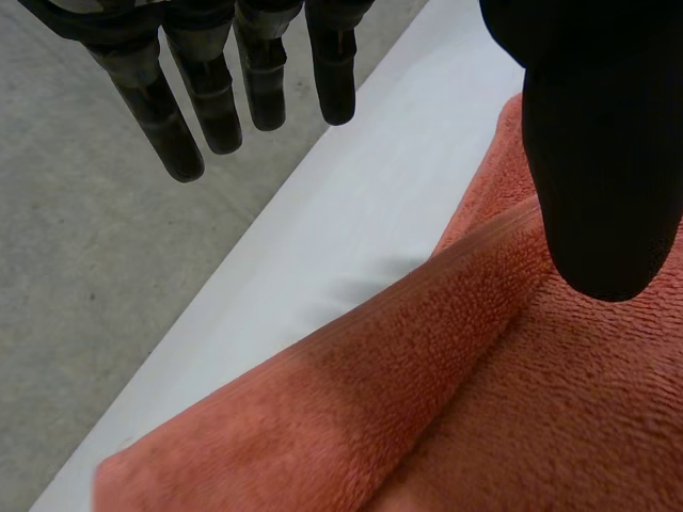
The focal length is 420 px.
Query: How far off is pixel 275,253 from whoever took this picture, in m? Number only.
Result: 0.433
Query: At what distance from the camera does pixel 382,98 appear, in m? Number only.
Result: 0.538
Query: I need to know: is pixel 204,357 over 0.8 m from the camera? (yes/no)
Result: No.
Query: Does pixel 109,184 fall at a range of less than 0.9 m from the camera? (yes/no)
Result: Yes.
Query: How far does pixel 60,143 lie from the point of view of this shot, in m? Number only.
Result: 0.491
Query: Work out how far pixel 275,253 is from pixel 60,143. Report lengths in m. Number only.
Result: 0.302
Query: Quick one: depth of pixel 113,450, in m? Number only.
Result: 0.403
